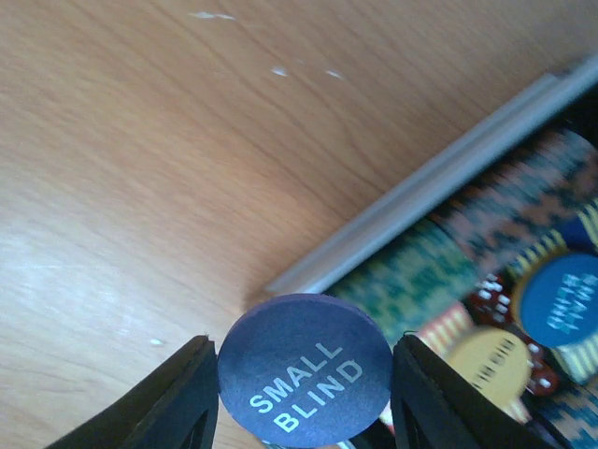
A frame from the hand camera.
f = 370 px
| camera range to the surface at x=210, y=235 | 6.8 inches |
| measured depth of the surface at x=544, y=74 | 7.1 inches |
| sensor-to-surface at x=572, y=165 distance | 5.8 inches |
| the surface at x=572, y=165 to the surface at x=20, y=77 straight line | 8.9 inches |
| the surface at x=501, y=104 z distance from camera | 7.1 inches |
